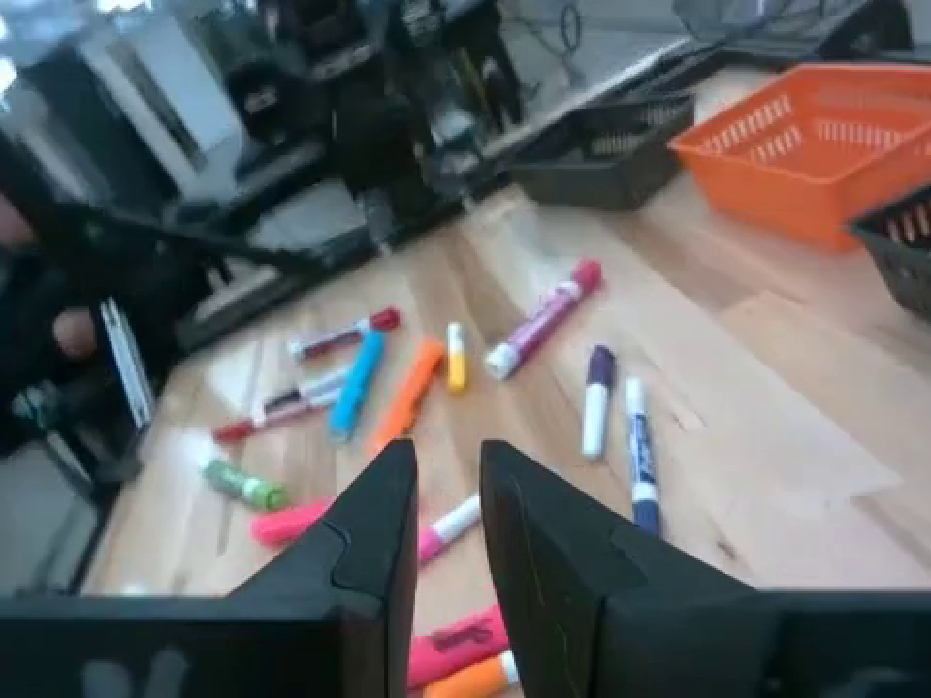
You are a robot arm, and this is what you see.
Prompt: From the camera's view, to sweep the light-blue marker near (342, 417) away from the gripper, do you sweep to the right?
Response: no

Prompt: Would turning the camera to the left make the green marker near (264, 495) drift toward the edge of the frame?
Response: no

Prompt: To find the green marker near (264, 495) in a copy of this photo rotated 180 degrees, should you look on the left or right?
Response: right

